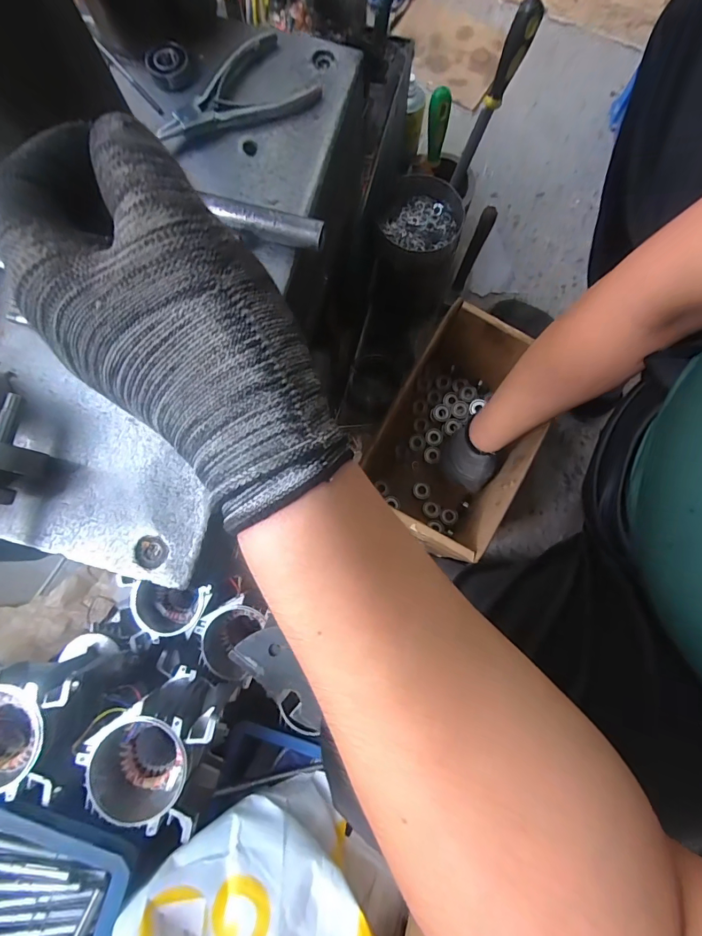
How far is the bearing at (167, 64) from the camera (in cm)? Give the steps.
Edges: (170, 41), (170, 92)
Real span ≈ 4.2 cm
Span in pixels = 92 − 41 = 51 px
Focal length ≈ 410 px
Distance from the camera = focal length × real span / span in pixels = 410 × 4.2 / 51 = 33.8 cm
